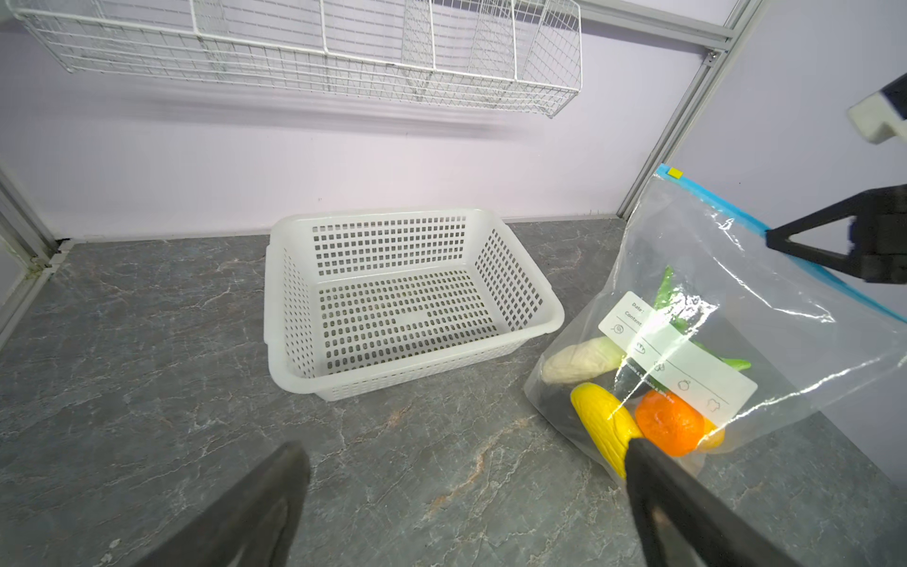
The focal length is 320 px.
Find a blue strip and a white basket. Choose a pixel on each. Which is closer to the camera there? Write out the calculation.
Blue strip: at (688, 185), depth ~ 35.9 cm
White basket: at (401, 296), depth ~ 52.0 cm
Compare the depths: 35.9 < 52.0
Answer: blue strip
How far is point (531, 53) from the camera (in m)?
0.546
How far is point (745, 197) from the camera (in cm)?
65.4
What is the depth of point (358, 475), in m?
0.346
